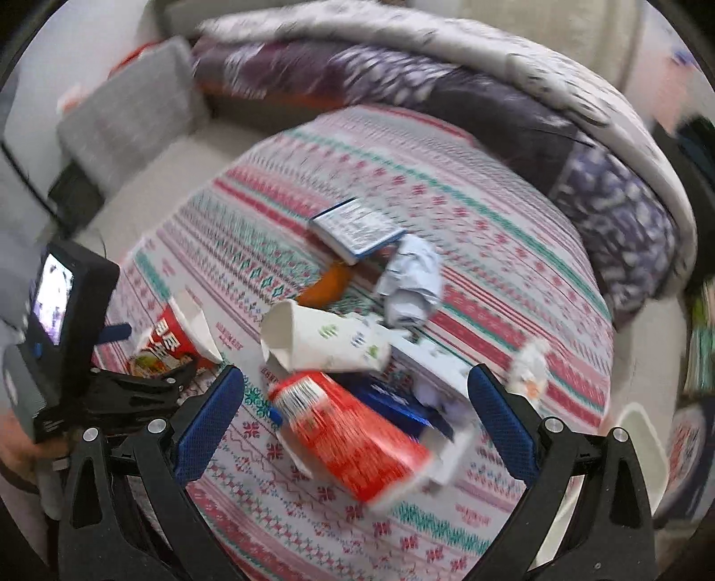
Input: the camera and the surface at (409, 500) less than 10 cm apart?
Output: no
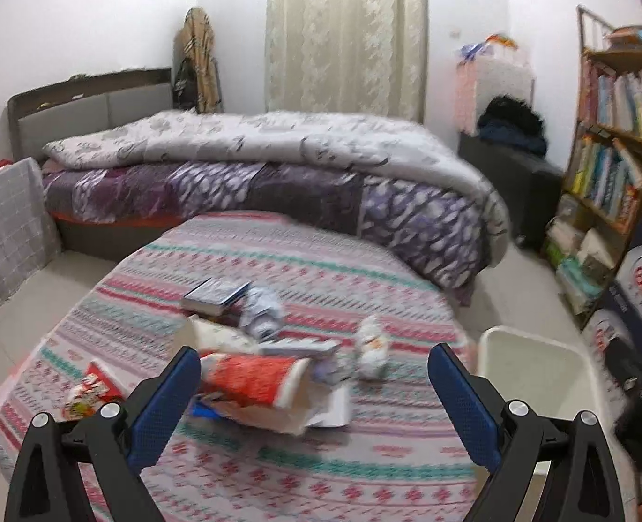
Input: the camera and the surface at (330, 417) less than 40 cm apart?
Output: yes
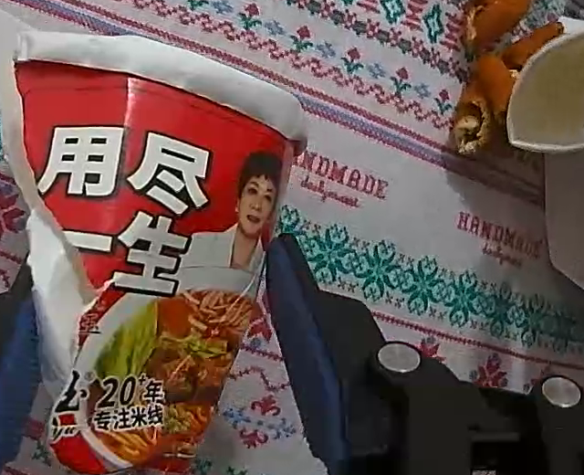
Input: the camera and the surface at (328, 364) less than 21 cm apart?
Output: yes
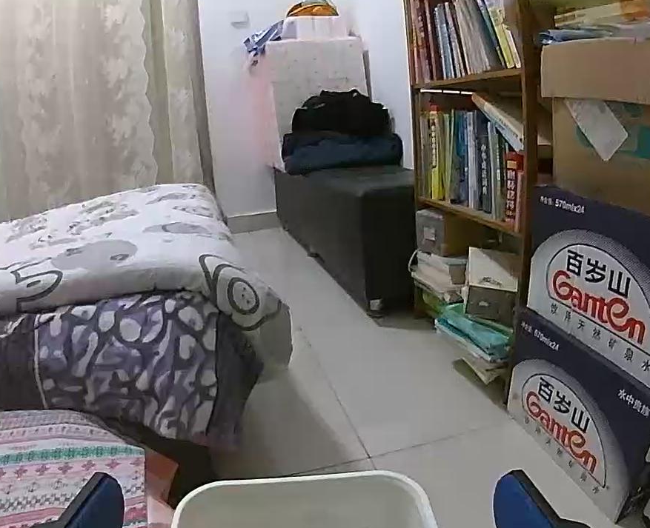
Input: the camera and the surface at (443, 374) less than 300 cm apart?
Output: yes
